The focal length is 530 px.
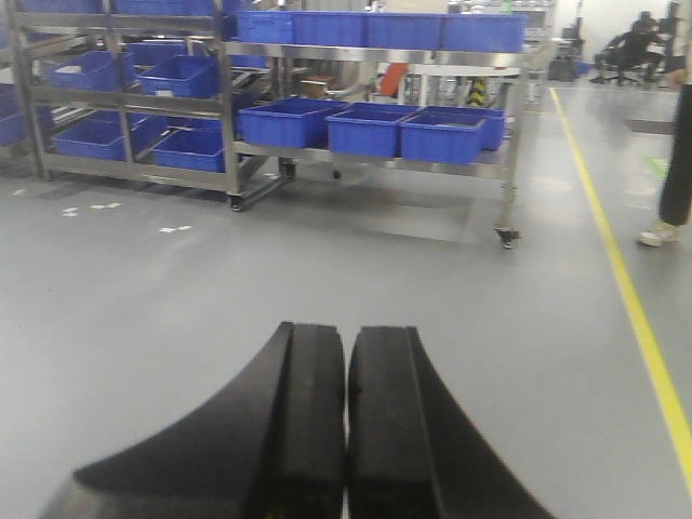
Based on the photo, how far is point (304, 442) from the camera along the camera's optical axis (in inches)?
3.32

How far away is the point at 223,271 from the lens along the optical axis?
224.4 cm

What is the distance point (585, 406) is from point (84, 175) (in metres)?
3.09

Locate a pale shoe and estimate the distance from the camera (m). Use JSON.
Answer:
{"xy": [657, 233], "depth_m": 2.593}

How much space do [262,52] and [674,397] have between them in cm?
217.5

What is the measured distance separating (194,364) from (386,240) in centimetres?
121.0

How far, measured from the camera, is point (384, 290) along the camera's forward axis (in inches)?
83.39

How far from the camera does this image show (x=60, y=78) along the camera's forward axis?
3.00m

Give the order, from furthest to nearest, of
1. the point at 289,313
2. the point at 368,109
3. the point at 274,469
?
the point at 368,109 > the point at 289,313 > the point at 274,469

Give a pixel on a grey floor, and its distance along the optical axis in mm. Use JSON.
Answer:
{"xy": [215, 292], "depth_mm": 2073}

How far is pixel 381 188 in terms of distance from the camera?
3322 mm

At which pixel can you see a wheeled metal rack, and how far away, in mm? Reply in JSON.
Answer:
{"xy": [515, 141], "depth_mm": 2366}

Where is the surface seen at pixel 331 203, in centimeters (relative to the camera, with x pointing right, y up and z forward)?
(0.9, 18.5, 304.4)

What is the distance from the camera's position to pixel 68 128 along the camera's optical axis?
326.2cm

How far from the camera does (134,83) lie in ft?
9.82

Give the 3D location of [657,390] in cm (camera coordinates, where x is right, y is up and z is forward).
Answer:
(96.5, -45.4, 158.1)

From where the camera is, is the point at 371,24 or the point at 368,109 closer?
the point at 371,24

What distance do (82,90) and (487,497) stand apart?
3328mm

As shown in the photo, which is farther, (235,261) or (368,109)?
(368,109)

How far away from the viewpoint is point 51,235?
100.52 inches
